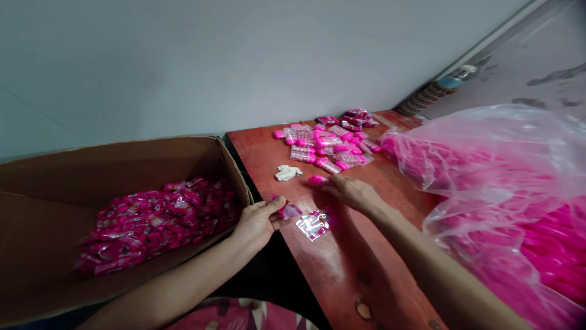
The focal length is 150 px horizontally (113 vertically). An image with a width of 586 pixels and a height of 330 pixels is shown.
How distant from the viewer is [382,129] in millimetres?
681

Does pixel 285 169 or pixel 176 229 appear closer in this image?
pixel 285 169

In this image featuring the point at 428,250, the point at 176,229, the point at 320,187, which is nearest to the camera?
the point at 428,250

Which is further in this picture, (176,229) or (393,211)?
(176,229)

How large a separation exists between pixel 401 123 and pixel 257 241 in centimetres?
81.8

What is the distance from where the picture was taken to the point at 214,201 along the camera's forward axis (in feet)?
1.81

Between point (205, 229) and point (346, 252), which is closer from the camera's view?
point (346, 252)

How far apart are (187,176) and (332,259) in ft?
2.03

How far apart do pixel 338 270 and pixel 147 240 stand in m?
0.65

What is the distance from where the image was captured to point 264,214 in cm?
25.4

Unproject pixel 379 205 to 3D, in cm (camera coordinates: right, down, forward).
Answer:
(14.7, 9.3, 30.5)

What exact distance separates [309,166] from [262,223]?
9.77 inches

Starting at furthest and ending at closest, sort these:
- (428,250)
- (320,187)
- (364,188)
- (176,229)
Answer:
(176,229)
(320,187)
(364,188)
(428,250)

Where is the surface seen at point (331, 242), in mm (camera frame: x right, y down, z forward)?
(71, 205, 329)

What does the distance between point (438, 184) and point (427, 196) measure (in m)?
0.06

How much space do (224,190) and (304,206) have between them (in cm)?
39.5

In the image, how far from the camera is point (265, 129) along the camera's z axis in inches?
19.50

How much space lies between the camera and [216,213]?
59.2 cm

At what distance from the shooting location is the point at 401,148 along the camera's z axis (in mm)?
498

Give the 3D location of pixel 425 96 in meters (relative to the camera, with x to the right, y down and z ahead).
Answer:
(0.531, -0.374, 0.732)

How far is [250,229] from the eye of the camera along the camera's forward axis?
8.92 inches

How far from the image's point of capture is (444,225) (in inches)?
16.46

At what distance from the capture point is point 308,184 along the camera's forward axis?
1.320 feet
